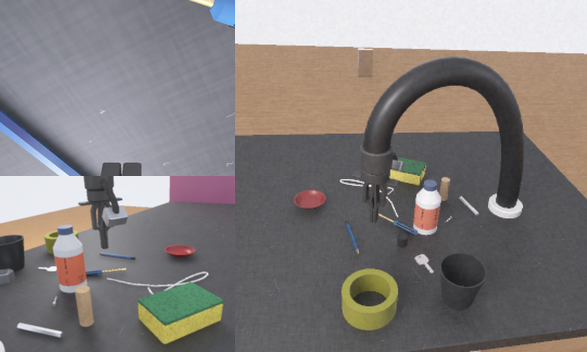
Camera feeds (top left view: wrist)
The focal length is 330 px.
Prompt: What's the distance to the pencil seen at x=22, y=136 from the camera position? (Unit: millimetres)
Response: 165 millimetres

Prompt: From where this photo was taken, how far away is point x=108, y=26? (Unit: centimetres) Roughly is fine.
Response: 14 centimetres

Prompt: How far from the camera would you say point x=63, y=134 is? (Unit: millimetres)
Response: 171 millimetres

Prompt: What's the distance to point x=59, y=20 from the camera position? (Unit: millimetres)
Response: 139 millimetres

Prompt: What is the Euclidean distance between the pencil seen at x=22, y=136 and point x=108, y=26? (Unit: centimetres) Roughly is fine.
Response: 7 centimetres

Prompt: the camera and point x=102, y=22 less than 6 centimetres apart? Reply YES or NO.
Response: NO

